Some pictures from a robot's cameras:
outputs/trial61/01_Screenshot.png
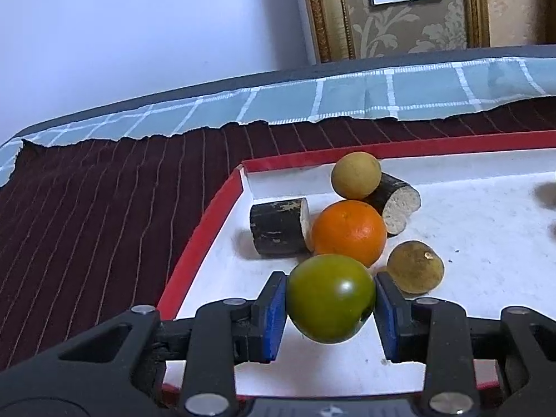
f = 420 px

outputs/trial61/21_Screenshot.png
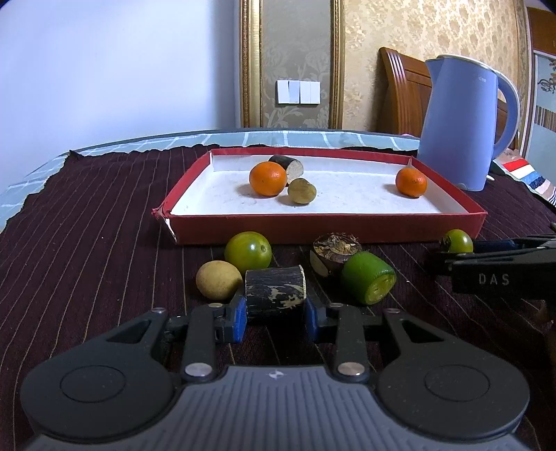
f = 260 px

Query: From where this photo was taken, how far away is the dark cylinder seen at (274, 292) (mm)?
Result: 137 mm.
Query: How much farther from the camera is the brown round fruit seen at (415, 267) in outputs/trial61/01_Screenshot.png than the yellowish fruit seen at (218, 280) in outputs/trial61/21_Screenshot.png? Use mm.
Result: 50 mm.
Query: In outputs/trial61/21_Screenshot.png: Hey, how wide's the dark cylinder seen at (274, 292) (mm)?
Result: 32 mm.
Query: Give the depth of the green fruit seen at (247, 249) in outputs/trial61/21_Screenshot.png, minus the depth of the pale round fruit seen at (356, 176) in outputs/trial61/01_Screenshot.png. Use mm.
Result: -67 mm.
